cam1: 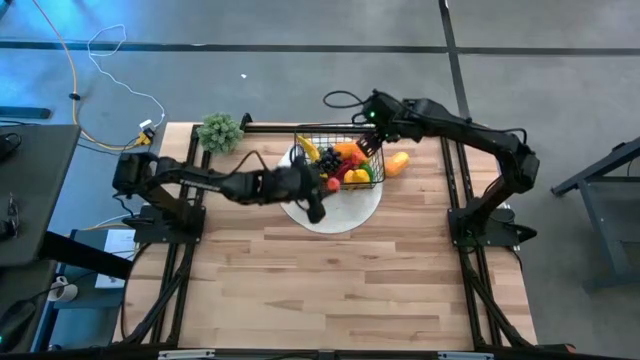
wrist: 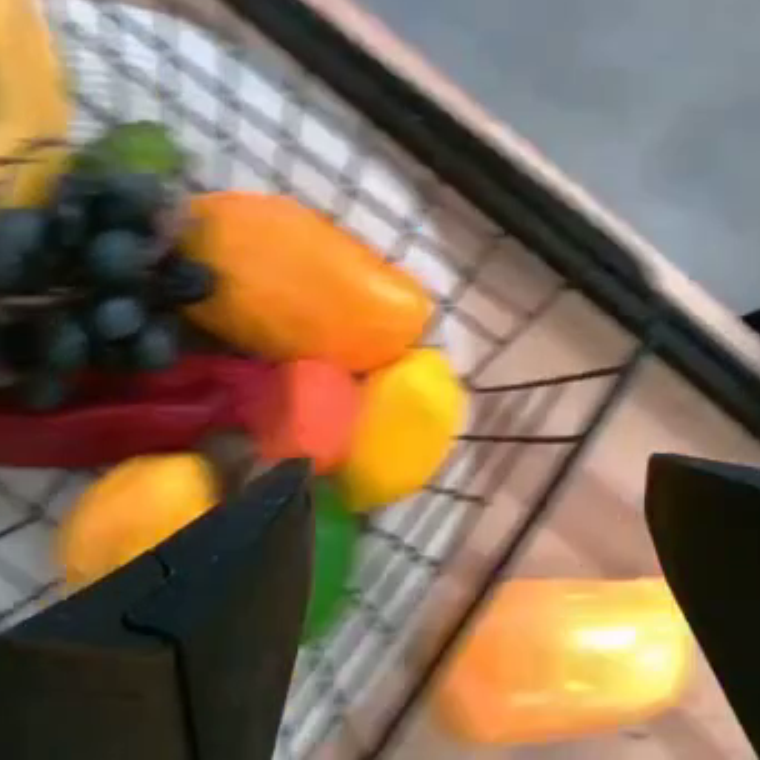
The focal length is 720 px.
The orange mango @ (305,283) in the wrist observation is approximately 0.060 m in width.
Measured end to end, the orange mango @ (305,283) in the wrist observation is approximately 0.095 m.
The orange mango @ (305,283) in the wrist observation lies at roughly 0.272 m from the camera.
